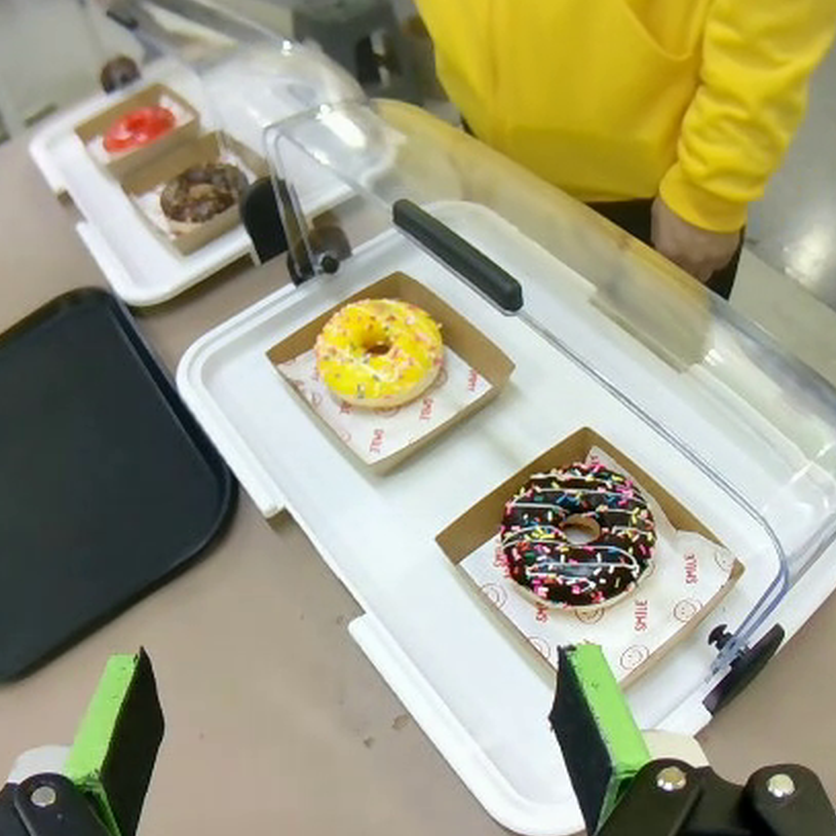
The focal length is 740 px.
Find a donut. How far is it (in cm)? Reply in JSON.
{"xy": [588, 498], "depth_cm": 43.2}
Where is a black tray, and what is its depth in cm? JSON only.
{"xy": [62, 481], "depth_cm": 55.3}
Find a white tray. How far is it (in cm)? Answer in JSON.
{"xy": [473, 687], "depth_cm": 41.7}
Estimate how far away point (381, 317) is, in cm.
54.7
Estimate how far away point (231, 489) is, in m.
0.517
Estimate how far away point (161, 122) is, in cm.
80.3
